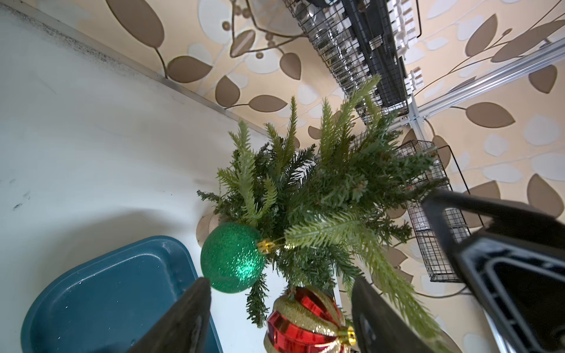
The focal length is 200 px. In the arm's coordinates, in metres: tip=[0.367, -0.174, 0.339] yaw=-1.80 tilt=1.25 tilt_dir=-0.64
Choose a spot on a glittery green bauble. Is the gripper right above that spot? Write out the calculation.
Glittery green bauble: at (232, 261)
Going straight down, the gripper lands at: (101, 305)
Error right in the image ≈ 0.019 m
Error up in the image ≈ 0.023 m
Image right, in the arm's axes = (cos(yaw), sin(yaw)) = (cos(-1.80), sin(-1.80)) = (-0.227, -0.974)
Image up, in the arm's axes = (-sin(yaw), cos(yaw)) = (0.974, -0.227)
Move = error right × image right + error up × image up = 0.019 × (-0.227, -0.974) + 0.023 × (0.974, -0.227) = (0.018, -0.024) m
New position = tip + move = (0.367, -0.174) + (0.018, -0.024) = (0.385, -0.198) m
Distance to move = √(0.018² + (-0.024)²) = 0.030 m
Lined up (within 0.02 m)? 0.030 ≥ 0.02, so no
